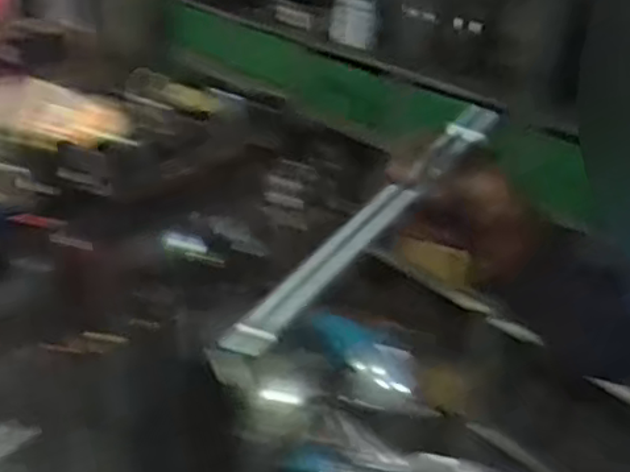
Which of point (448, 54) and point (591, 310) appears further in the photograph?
point (448, 54)

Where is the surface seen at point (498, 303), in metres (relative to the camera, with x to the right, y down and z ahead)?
(0.363, 0.134, 1.456)

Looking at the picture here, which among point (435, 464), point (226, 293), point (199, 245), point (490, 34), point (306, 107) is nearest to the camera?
point (435, 464)

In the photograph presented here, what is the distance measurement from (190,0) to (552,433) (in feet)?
4.60

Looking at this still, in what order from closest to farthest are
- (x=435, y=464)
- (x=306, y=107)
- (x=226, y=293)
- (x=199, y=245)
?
(x=435, y=464)
(x=199, y=245)
(x=226, y=293)
(x=306, y=107)

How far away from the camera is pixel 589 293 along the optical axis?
115.0cm

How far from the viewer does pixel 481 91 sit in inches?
60.69

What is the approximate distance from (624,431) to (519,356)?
245 millimetres

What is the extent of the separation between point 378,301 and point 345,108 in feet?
1.68

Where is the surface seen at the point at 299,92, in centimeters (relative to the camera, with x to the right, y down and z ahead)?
(-3.6, -34.1, 175.3)

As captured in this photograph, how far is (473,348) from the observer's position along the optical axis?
5.312ft

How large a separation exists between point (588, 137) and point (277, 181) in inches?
23.19

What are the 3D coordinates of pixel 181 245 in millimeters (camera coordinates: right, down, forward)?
(-112, 8, 616)

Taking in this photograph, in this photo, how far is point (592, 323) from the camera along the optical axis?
1.19m

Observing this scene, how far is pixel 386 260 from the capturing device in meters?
1.78

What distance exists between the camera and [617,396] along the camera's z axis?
1.27m

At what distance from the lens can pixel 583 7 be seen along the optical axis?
101.6 centimetres

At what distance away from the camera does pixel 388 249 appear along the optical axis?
1773 millimetres

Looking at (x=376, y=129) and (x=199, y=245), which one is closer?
(x=199, y=245)

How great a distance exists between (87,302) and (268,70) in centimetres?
132.1

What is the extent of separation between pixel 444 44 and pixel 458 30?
4.5 cm

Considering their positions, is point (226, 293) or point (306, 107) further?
point (306, 107)

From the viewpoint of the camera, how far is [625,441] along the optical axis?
131.6 cm
